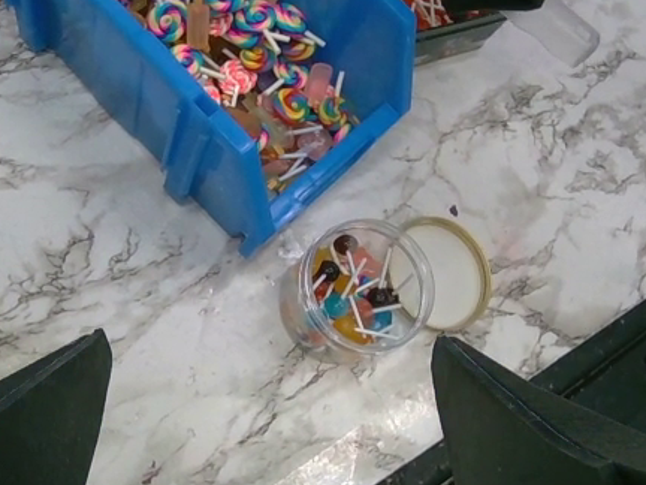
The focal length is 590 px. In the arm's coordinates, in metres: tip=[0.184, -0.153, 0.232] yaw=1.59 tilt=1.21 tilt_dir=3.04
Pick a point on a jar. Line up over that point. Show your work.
Jar: pixel (337, 336)
Spot straight below the gripper: (169, 416)
Offset right in the picture ≈ 0.085 m
Offset up in the picture ≈ 0.042 m
Picture right, in the arm's axes = (cos(yaw), sin(yaw)) = (cos(1.59), sin(1.59)) = (-0.019, 1.000)
Picture up, in the arm's axes = (-sin(yaw), cos(yaw)) = (-1.000, -0.019)
Move = offset right · picture right + offset up · picture up = 0.085 · (-0.019, 1.000) + 0.042 · (-1.000, -0.019) = (-0.044, 0.084) m
Goal = tip + move = (0.184, -0.153) + (-0.044, 0.084) = (0.140, -0.069) m
Length of the move = √((-0.044)² + 0.084²) = 0.095 m
Already lined up (within 0.02 m)? 0.095 ≥ 0.02, so no
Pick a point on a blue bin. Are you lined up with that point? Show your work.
Blue bin: pixel (68, 14)
Spot straight below the gripper: (169, 416)
Offset right in the picture ≈ -0.078 m
Offset up in the picture ≈ 0.211 m
Picture right, in the arm's axes = (cos(yaw), sin(yaw)) = (cos(1.59), sin(1.59)) = (-0.019, 1.000)
Picture up, in the arm's axes = (-sin(yaw), cos(yaw)) = (-1.000, -0.019)
Move = offset right · picture right + offset up · picture up = -0.078 · (-0.019, 1.000) + 0.211 · (-1.000, -0.019) = (-0.210, -0.082) m
Goal = tip + move = (0.184, -0.153) + (-0.210, -0.082) = (-0.026, -0.235) m
Length of the move = √((-0.210)² + (-0.082)²) = 0.225 m
Lined up (within 0.02 m)? 0.225 ≥ 0.02, so no
